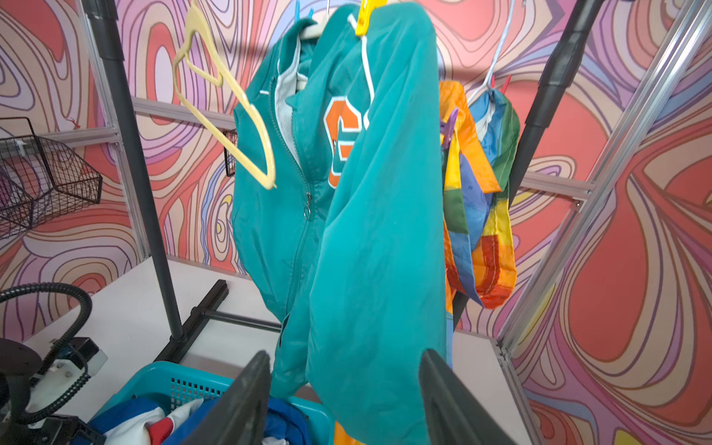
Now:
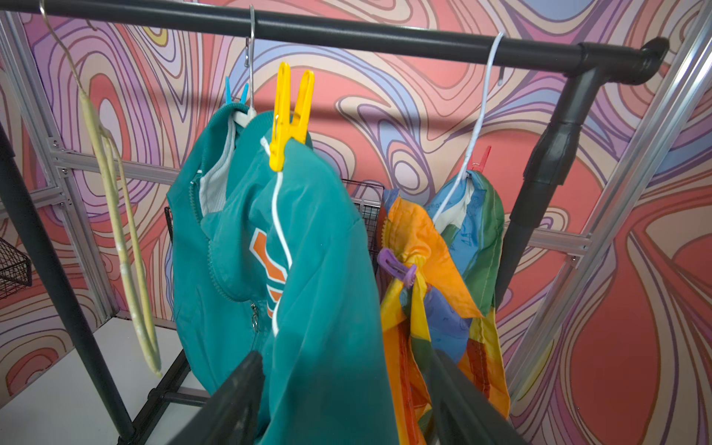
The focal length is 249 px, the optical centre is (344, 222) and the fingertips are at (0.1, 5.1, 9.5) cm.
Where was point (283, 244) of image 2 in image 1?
[368, 80]
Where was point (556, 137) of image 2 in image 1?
[567, 45]
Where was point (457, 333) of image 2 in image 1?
[478, 204]
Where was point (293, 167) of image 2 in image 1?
[381, 21]
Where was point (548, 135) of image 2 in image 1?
[560, 45]
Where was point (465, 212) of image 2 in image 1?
[486, 129]
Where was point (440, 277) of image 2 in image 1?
[468, 154]
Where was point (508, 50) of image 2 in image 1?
out of view
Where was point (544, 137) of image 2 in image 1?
[556, 47]
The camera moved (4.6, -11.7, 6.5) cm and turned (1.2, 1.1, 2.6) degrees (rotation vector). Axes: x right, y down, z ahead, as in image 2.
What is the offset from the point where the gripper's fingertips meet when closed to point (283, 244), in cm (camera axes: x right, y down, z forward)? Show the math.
Match in image 1: (368, 80)
Lens distortion: small, but non-square pixels can throw off triangulation
Estimated depth ≈ 14.4 cm
Right of the camera = (x - centre x) × depth / focal length = (283 - 344) × 14.4 / 249 = -3.5 cm
Down from the camera = (y - centre y) × depth / focal length = (244 - 222) × 14.4 / 249 = 1.3 cm
From the fingertips = (right, down, depth) - fingertips = (-3.5, 1.3, 14.4) - (0.1, 5.1, 9.5) = (-3.6, -3.8, 4.9) cm
Between the fingers? no
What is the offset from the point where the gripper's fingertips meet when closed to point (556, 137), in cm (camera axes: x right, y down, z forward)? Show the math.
Match in image 1: (567, 45)
Lens distortion: small, but non-square pixels can throw off triangulation
Estimated depth ≈ 21.4 cm
Right of the camera ≈ 18.3 cm
Down from the camera ≈ -6.8 cm
From the fingertips = (right, down, depth) - fingertips = (18.3, -6.8, 21.4) - (0.1, 5.1, 9.5) = (18.2, -11.9, 11.9) cm
Between the fingers? no
